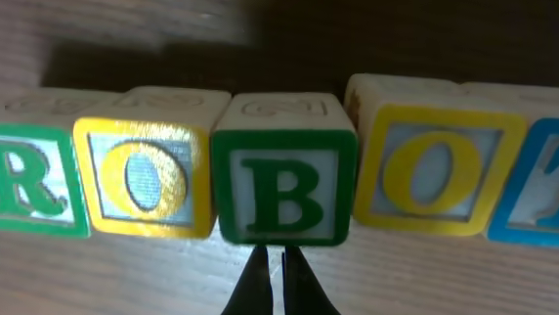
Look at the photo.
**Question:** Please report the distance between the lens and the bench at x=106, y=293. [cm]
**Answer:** 12.8 centimeters

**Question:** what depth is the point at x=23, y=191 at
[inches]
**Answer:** 2.9 inches

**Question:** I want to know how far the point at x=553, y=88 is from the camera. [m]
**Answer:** 0.087 meters

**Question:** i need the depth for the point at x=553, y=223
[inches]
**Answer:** 2.8 inches

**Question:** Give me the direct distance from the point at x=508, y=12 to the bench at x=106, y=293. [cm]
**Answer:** 16.7 centimeters

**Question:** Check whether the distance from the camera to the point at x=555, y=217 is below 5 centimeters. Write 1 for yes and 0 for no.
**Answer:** 0

